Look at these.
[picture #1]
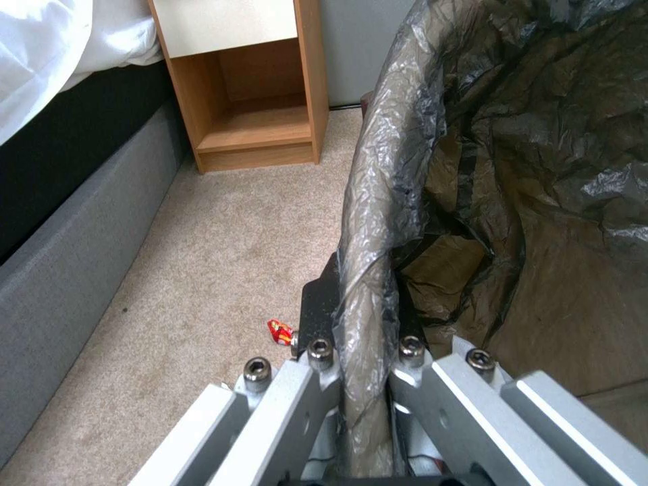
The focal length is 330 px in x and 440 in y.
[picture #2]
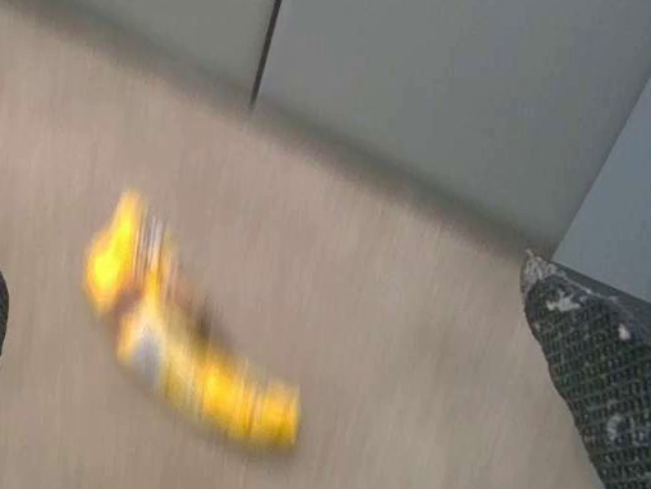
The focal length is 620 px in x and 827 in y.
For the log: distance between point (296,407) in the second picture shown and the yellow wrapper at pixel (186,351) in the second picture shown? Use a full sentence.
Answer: From point (296,407) in the second picture shown to the yellow wrapper at pixel (186,351) in the second picture shown it is 3.8 inches.
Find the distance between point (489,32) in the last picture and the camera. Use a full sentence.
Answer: Point (489,32) in the last picture has a depth from the camera of 27.8 inches.
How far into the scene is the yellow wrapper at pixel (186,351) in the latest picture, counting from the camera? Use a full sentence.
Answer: The range from the camera to the yellow wrapper at pixel (186,351) in the latest picture is 17.6 inches.
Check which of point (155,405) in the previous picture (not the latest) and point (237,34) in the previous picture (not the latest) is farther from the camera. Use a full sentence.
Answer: Measured from the camera, the farther of point (155,405) in the previous picture (not the latest) and point (237,34) in the previous picture (not the latest) is point (237,34) in the previous picture (not the latest).
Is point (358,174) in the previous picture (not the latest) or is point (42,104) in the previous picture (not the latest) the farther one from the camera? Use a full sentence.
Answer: Of point (358,174) in the previous picture (not the latest) and point (42,104) in the previous picture (not the latest), the camera is farther from point (42,104) in the previous picture (not the latest).
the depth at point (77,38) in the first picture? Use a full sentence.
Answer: The depth of point (77,38) in the first picture is 21.6 inches.
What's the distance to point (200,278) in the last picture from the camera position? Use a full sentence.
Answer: Point (200,278) in the last picture lies at roughly 21.3 inches from the camera.
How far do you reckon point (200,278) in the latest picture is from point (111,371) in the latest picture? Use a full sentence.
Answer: A string stretched from point (200,278) in the latest picture to point (111,371) in the latest picture would measure 5.0 inches.
